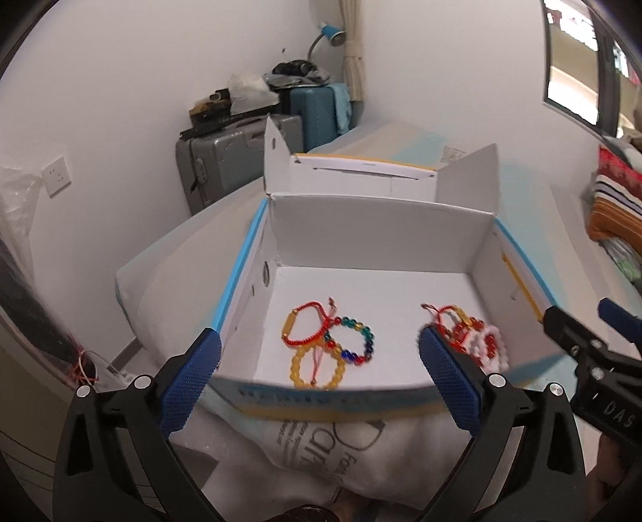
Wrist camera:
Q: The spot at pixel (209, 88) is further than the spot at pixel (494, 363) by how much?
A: By about 45.4 centimeters.
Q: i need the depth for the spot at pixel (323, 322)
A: The depth is 29.3 centimeters.
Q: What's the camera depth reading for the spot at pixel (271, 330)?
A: It's about 29.3 centimeters away.
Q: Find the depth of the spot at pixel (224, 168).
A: Roughly 65.5 centimeters.
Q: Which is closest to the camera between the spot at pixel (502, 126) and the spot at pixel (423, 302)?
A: Going with the spot at pixel (423, 302).
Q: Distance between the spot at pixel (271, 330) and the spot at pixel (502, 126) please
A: It's about 133.2 centimeters.
